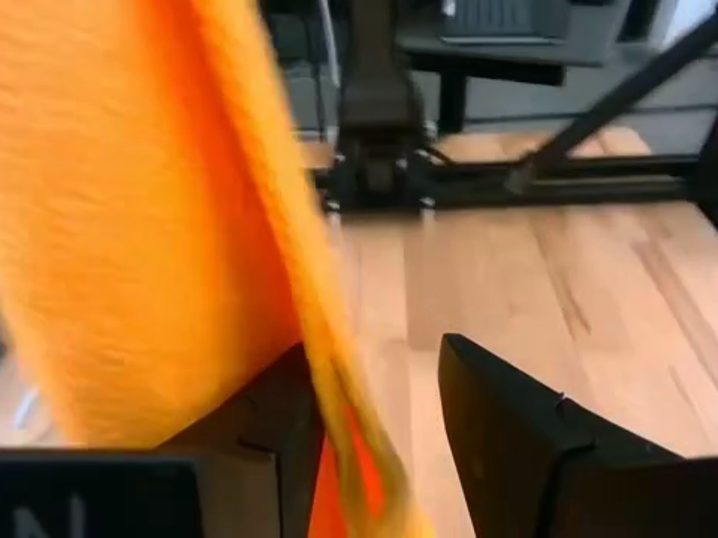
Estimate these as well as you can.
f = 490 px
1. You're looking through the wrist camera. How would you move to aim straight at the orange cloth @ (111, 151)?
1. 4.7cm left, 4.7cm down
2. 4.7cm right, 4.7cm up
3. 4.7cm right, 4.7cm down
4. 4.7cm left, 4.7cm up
4.
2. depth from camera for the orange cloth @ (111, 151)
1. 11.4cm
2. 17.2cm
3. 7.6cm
3.
